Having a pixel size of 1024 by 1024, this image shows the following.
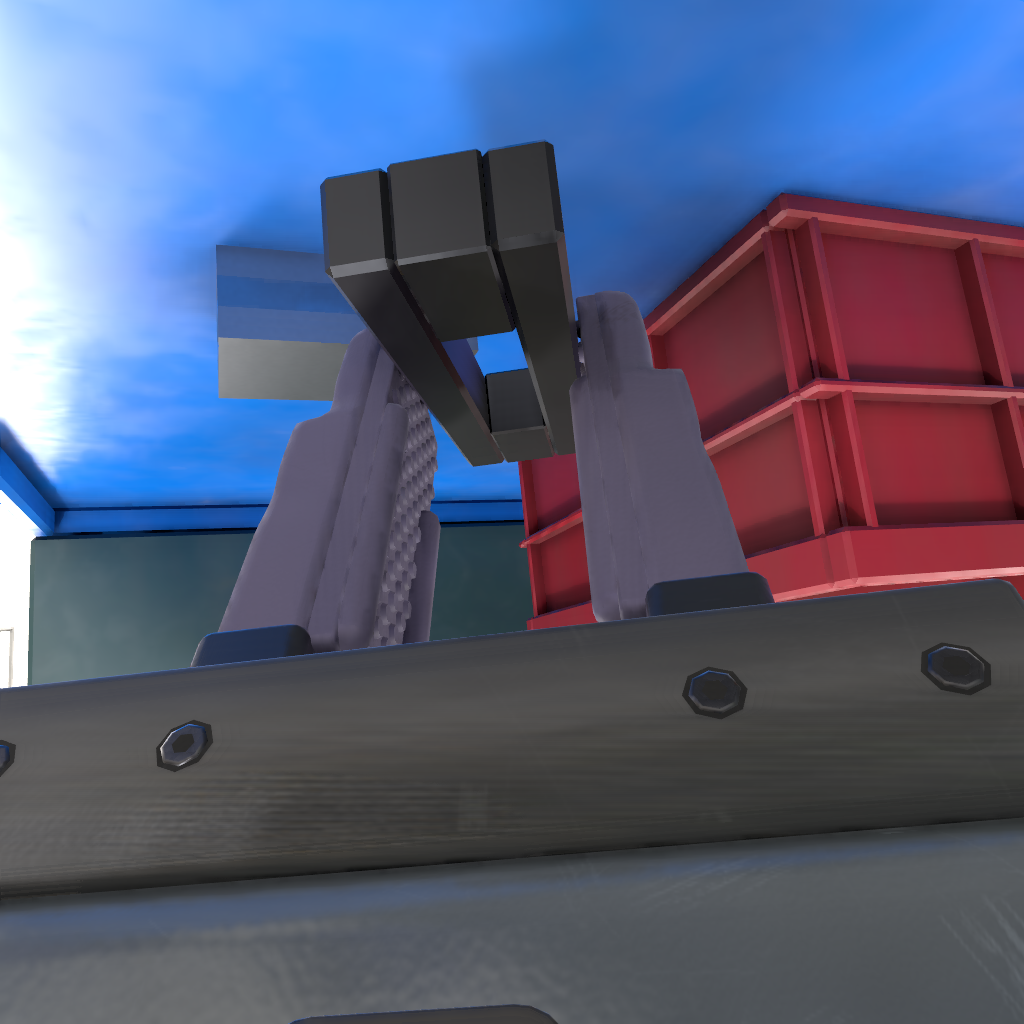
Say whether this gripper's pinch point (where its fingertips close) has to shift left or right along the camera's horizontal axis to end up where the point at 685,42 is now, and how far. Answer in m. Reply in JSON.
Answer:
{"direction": "right", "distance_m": 0.041}

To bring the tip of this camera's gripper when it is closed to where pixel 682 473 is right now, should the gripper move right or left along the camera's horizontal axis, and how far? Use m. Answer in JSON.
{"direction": "right", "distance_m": 0.023}

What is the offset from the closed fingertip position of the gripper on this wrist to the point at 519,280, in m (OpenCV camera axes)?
(0.003, -0.005, -0.047)

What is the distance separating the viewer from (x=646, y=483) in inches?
3.79

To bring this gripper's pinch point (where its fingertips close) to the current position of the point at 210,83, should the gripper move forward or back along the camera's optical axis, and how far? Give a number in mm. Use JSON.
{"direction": "forward", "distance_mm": 26}

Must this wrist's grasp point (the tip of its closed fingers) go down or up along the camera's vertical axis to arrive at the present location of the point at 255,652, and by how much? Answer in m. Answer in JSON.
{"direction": "down", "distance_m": 0.041}

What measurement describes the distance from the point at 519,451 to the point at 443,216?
9.1cm

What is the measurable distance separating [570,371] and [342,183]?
52mm

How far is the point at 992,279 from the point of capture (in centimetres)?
27.6

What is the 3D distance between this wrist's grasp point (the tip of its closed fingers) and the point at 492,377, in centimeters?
2.2

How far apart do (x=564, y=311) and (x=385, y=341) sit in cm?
2.7

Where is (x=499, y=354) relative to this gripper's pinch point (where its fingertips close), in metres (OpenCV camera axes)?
(-0.003, -0.042, 0.191)

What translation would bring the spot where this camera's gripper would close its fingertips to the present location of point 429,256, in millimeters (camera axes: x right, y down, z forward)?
(-8, -5, -54)

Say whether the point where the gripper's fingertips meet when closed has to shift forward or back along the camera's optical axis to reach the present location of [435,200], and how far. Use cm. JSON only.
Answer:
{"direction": "back", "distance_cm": 5.3}

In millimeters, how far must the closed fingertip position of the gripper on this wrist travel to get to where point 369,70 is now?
83

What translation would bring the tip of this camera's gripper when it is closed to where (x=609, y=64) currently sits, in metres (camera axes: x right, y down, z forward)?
(0.024, -0.077, 0.033)

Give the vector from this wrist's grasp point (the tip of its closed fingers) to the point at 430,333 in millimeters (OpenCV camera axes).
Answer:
(-10, -1, -33)

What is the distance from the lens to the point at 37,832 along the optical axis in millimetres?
62

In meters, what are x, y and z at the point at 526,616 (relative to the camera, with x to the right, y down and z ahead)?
(0.011, 0.078, 0.592)

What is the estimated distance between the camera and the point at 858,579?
21.7cm
